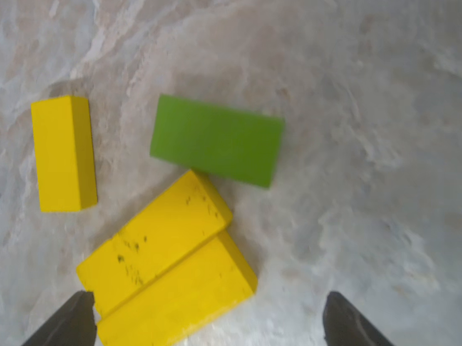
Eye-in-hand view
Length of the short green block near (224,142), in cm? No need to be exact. 6
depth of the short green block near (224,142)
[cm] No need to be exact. 13
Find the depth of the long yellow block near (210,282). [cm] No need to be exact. 13
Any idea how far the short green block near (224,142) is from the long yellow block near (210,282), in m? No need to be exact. 0.06
